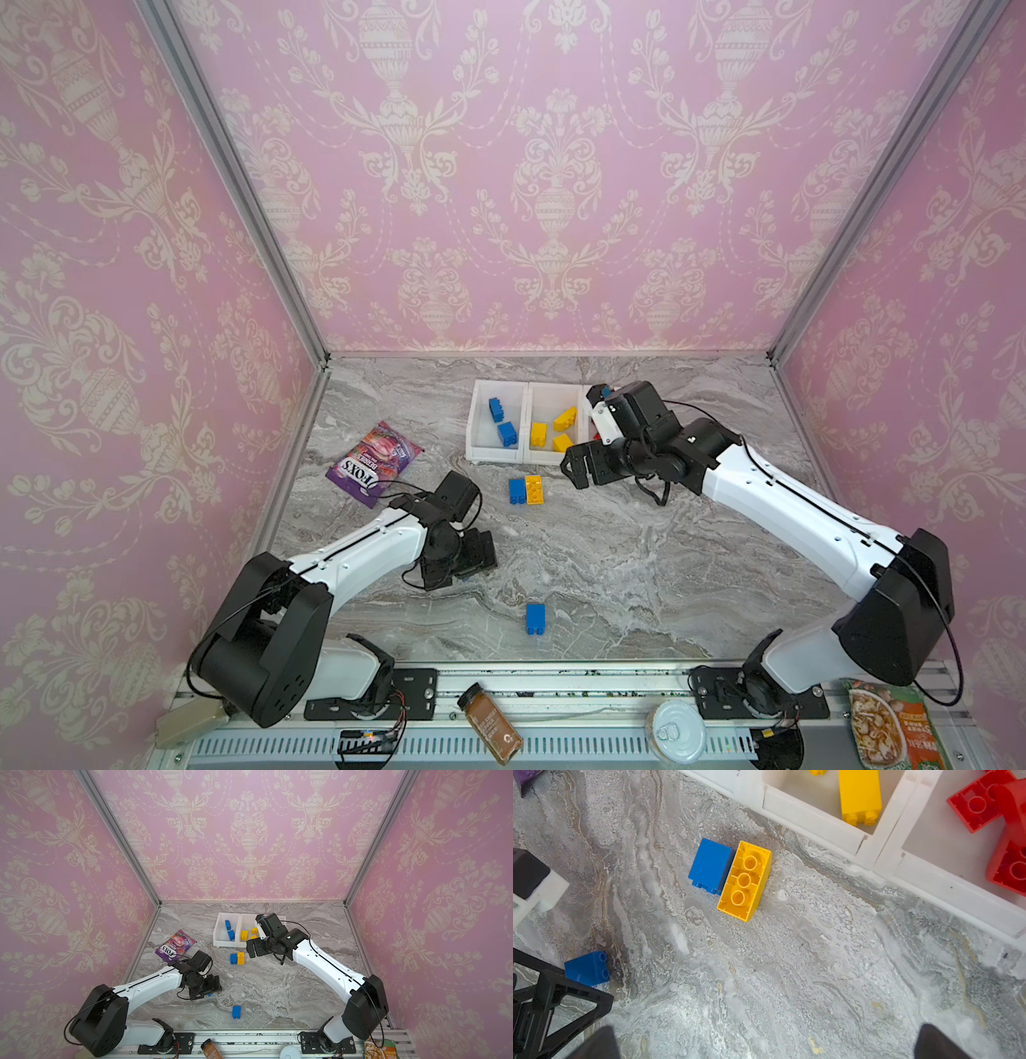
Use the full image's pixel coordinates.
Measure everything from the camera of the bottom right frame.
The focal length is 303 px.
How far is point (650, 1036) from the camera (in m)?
0.30
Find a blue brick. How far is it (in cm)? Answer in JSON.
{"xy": [710, 865], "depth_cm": 27.9}
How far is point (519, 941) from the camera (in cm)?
36.1
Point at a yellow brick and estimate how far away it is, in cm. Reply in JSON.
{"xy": [744, 881], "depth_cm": 28.4}
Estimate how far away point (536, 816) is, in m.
0.38
